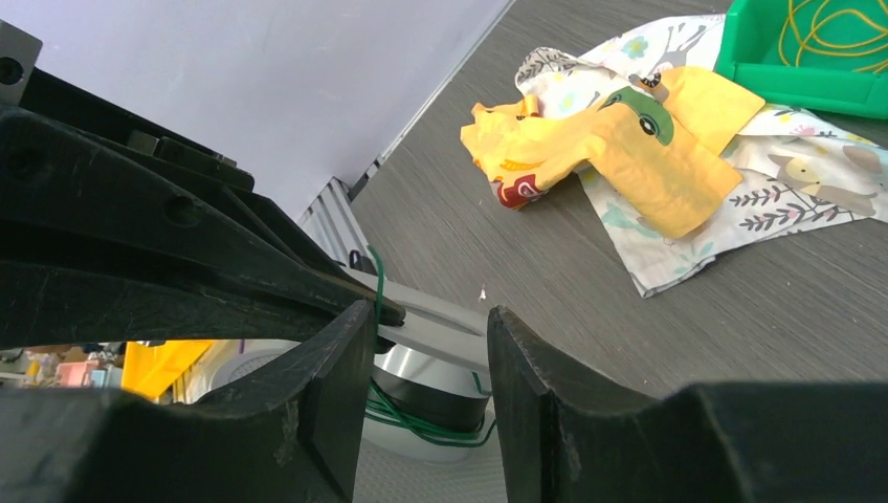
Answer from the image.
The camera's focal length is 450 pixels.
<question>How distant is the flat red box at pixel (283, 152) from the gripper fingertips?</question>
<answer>I don't see the flat red box anywhere in the frame.</answer>
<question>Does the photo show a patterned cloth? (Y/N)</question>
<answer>Y</answer>
